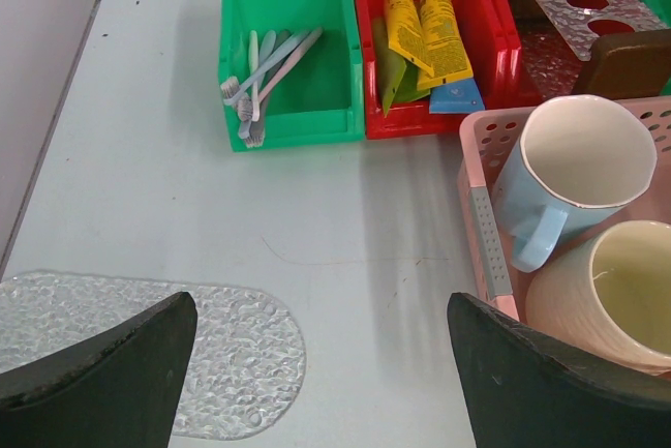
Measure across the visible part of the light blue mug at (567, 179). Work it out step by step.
Real size ~ 7.9 cm
Edge pixels: (526, 122), (598, 222)
Apparent size = sqrt((598 - 526)**2 + (222 - 122)**2) = 123 px
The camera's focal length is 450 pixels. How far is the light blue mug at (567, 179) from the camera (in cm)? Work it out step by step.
Depth = focal length * real size / apparent size = 450 * 7.9 / 123 = 28.9 cm
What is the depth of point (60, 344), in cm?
36.4
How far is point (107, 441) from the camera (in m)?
0.090
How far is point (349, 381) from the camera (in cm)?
34.1
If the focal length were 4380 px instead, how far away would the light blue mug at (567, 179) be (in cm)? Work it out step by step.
Depth = focal length * real size / apparent size = 4380 * 7.9 / 123 = 281.3 cm
